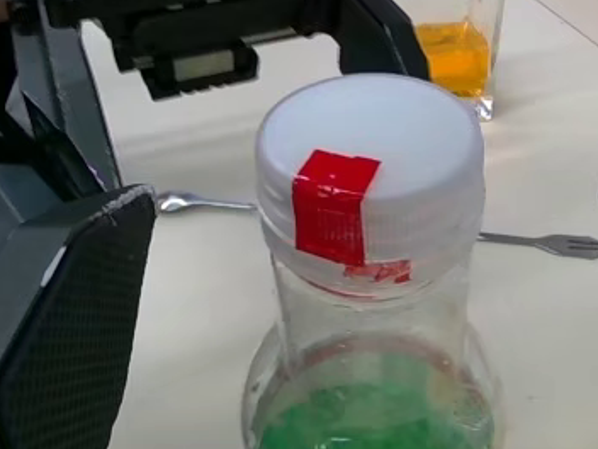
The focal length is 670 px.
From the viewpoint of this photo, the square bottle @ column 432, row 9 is 383 mm away.
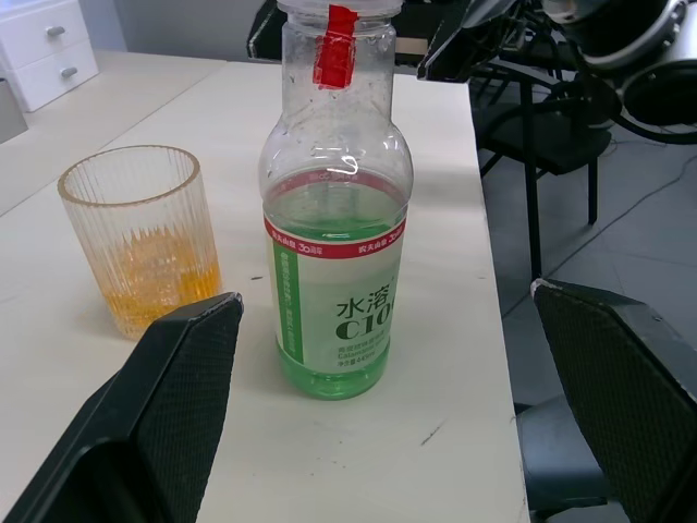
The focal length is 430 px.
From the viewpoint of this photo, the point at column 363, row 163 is 159 mm away.
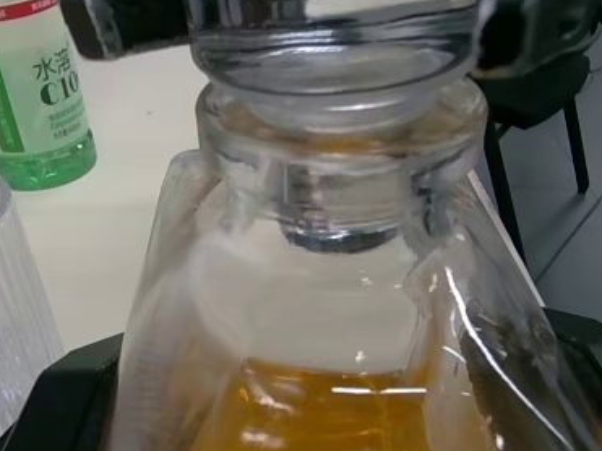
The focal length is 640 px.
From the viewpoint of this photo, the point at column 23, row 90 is 338 mm away.
